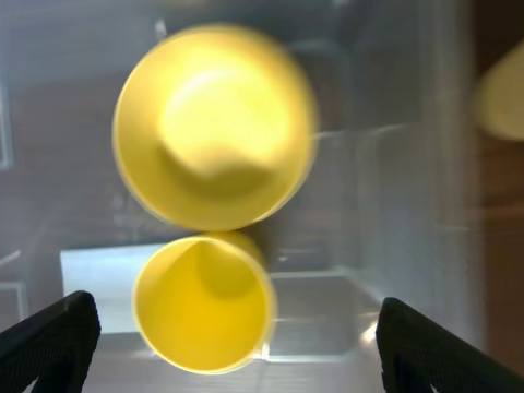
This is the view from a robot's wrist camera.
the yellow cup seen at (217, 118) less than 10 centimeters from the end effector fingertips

No.

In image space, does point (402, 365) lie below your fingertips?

Yes.

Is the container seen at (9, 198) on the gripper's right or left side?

Left.

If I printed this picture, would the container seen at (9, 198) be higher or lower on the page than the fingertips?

Higher.

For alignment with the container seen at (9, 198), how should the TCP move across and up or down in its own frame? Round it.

Left by 8 inches, then down by 2 inches.

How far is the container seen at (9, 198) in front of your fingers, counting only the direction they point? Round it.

8 inches.

